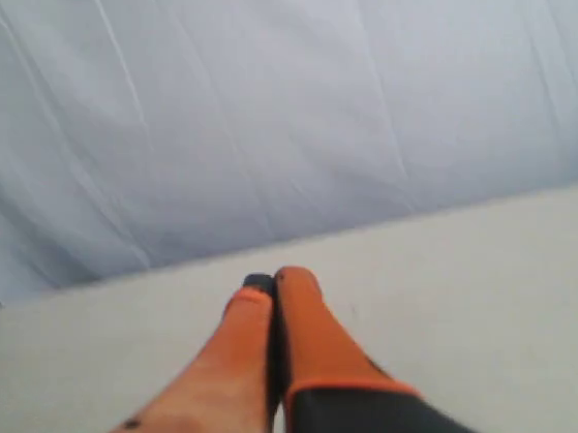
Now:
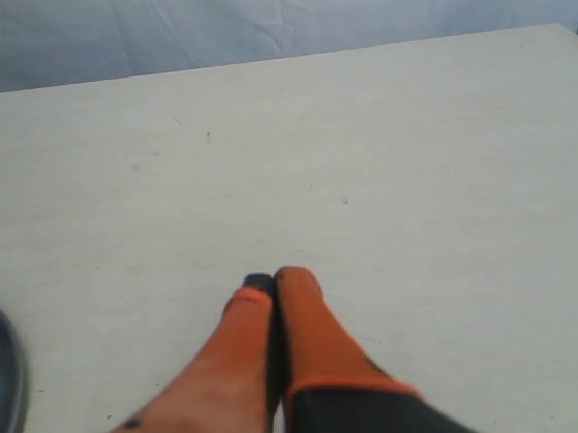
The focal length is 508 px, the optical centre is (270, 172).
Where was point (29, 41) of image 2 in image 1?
[189, 221]
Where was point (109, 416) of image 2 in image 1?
out of view
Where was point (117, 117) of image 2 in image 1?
hidden
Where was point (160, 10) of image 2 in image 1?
[295, 184]
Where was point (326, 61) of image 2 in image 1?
[457, 221]
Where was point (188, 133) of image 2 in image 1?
hidden
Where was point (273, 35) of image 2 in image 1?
[399, 192]
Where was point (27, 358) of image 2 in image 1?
out of view
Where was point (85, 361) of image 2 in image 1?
out of view
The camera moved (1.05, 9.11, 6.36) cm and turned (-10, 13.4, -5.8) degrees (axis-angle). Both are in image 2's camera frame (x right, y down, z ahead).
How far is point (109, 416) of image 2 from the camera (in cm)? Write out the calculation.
Same point in image 1: out of view, so can't triangulate
Estimated depth ≈ 26.9 cm
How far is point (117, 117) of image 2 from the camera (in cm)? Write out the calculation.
Same point in image 1: hidden, so can't triangulate
Estimated depth ≈ 53.1 cm
